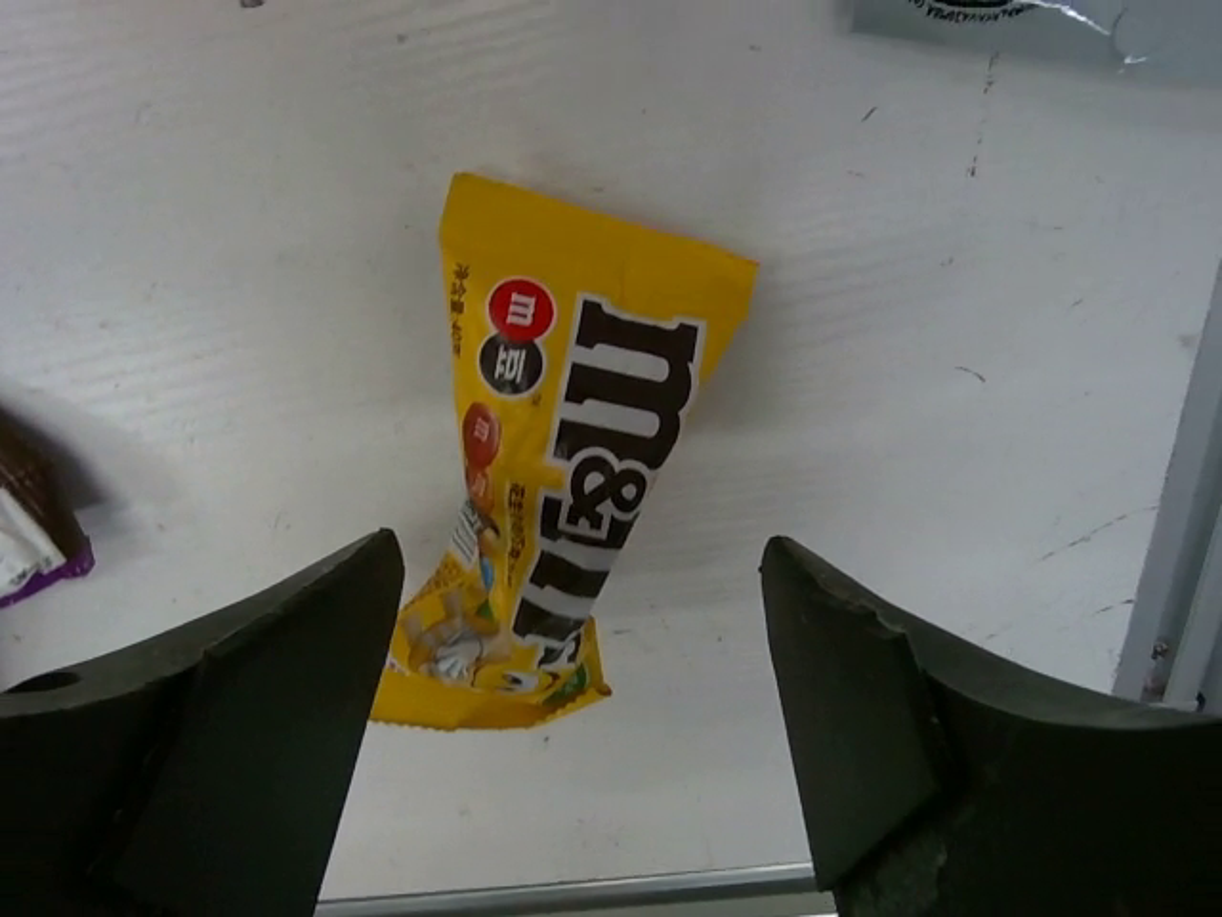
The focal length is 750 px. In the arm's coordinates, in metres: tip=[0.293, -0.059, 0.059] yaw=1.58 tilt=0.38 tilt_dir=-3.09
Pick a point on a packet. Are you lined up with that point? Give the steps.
Packet: at (592, 319)
Spot straight below the gripper: (581, 540)
Offset right in the image ≈ 0.001 m
Offset up in the image ≈ 0.041 m
Image right, in the arm's axes = (cos(yaw), sin(yaw)) = (cos(1.58), sin(1.58)) = (-0.009, 1.000)
Image up, in the arm's axes = (-sin(yaw), cos(yaw)) = (-1.000, -0.009)
Move = offset right × image right + offset up × image up = 0.001 × (-0.009, 1.000) + 0.041 × (-1.000, -0.009) = (-0.041, 0.001) m
Target = tip + move = (0.293, -0.059) + (-0.041, 0.001) = (0.252, -0.058) m
Length of the move = √((-0.041)² + 0.001²) = 0.041 m
Lined up (within 0.02 m)? 0.041 ≥ 0.02, so no
